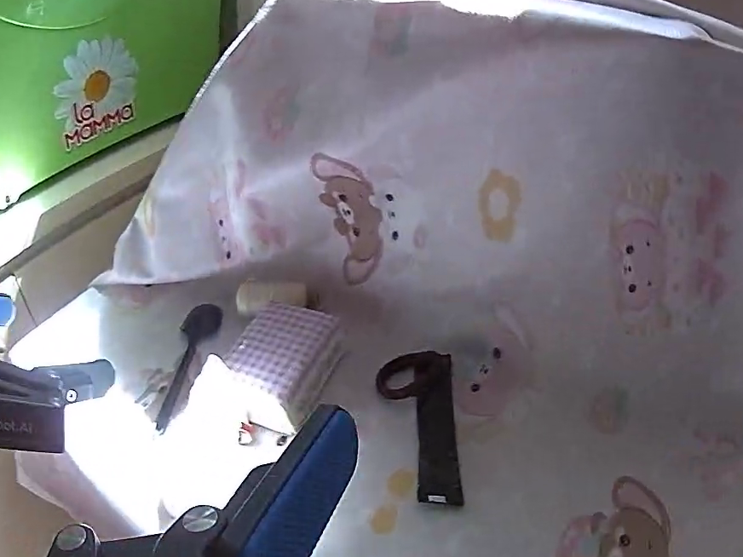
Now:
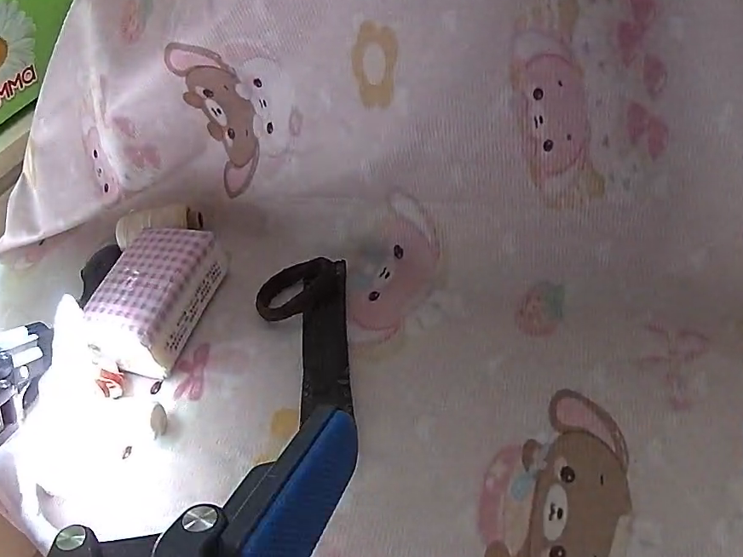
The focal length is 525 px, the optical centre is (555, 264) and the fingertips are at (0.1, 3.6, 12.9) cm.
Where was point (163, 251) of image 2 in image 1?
[294, 327]
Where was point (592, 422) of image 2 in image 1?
[645, 503]
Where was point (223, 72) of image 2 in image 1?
[361, 185]
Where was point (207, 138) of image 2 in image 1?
[331, 230]
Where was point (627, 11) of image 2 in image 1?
[705, 192]
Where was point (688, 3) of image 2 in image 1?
out of view
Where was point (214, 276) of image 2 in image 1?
[336, 353]
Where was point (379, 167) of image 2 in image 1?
[491, 285]
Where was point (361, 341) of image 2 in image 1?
[465, 423]
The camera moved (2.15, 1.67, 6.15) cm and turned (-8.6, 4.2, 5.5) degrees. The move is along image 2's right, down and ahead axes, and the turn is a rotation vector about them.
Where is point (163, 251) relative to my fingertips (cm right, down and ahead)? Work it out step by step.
Same point in image 1: (294, 327)
Lens distortion: too large to triangulate
Depth by eye ≈ 19.7 cm
Right of the camera ≈ -18.5 cm
Down from the camera ≈ -0.6 cm
From the fingertips = (right, down, depth) - fingertips = (-18.5, -0.6, 19.7) - (0.1, 3.6, 12.9) = (-18.6, -4.2, 6.8) cm
Between the fingers? no
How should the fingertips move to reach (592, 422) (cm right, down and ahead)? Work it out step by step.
Same point in image 1: (645, 503)
Lens distortion: too large to triangulate
Depth by eye ≈ 19.2 cm
Right of the camera ≈ 1.4 cm
Down from the camera ≈ 6.0 cm
From the fingertips = (right, down, depth) - fingertips = (1.4, 6.0, 19.2) - (0.1, 3.6, 12.9) = (1.3, 2.4, 6.3) cm
Between the fingers? no
